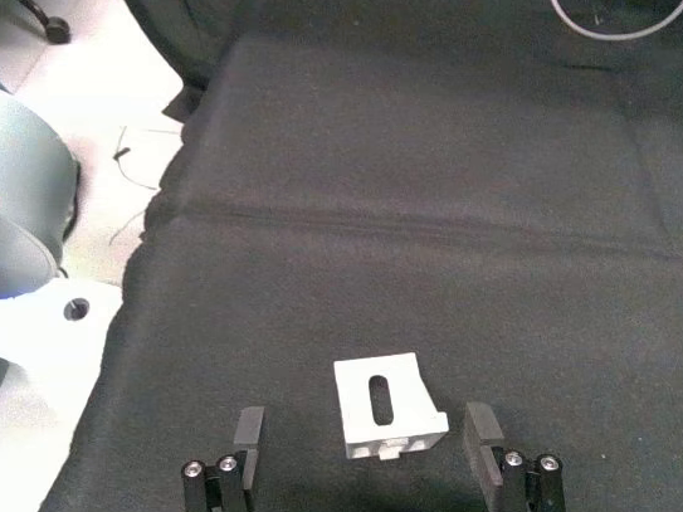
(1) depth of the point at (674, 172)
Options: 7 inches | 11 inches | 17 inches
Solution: 11 inches
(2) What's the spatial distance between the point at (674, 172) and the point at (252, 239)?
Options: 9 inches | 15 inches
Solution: 9 inches
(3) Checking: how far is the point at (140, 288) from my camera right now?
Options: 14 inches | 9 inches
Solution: 9 inches
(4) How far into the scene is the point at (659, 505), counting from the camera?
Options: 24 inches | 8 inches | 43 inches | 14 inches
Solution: 8 inches
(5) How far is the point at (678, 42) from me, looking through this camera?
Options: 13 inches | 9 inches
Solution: 13 inches
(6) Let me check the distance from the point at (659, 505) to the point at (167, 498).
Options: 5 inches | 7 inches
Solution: 7 inches
